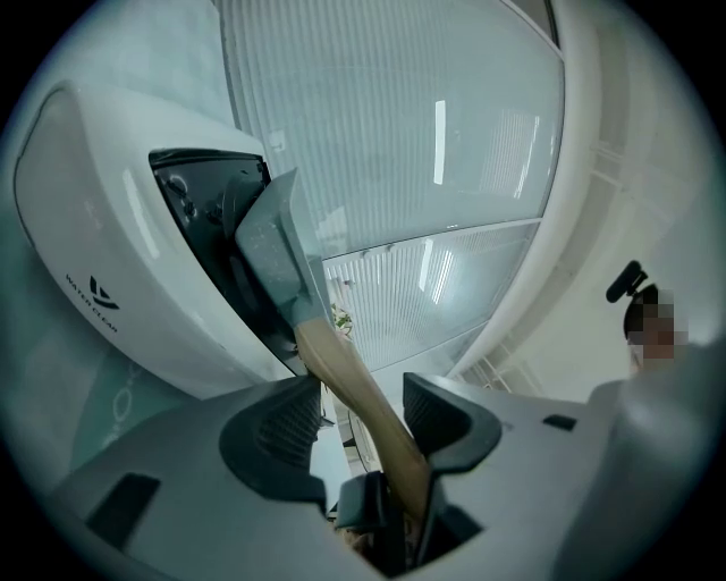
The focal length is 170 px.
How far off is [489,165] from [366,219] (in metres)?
0.565

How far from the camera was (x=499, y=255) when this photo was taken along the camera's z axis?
912mm

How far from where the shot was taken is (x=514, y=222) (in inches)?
29.34

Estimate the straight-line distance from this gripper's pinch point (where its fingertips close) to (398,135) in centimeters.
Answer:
57.2

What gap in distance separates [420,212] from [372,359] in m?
0.987

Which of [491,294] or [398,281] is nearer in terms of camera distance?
[398,281]

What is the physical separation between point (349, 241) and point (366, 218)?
0.304ft

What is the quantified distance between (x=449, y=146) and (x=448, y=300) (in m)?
0.828

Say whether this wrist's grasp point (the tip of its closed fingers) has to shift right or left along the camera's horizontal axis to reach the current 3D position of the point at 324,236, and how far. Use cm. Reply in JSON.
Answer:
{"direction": "left", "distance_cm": 12.8}

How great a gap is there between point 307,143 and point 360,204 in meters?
0.225

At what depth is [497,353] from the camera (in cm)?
254.9

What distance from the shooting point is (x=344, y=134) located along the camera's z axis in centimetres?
35.1

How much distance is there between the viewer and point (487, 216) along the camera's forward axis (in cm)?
66.3

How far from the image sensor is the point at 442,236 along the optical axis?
0.655 meters

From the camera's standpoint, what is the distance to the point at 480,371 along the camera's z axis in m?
2.780

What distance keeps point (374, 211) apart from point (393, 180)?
0.111 meters

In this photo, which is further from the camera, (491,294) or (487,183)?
(491,294)

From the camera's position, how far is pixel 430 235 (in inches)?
24.85

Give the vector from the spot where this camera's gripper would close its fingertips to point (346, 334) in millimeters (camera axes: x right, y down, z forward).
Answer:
(-62, 91, 441)

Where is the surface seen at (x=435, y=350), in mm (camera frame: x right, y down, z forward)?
(678, 563, 1493)

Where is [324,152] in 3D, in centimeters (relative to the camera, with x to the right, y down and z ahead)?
(-9.9, -36.0, 37.0)

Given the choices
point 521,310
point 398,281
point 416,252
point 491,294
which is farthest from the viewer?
point 521,310

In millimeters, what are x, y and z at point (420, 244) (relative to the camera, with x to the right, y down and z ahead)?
(227, -182, 645)

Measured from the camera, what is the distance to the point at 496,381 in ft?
8.080

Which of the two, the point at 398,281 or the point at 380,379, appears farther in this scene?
the point at 380,379

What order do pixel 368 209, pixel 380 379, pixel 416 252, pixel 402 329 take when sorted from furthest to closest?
pixel 380 379 → pixel 402 329 → pixel 416 252 → pixel 368 209

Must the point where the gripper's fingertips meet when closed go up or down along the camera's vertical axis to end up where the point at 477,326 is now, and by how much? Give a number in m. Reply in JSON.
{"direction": "down", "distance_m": 0.312}
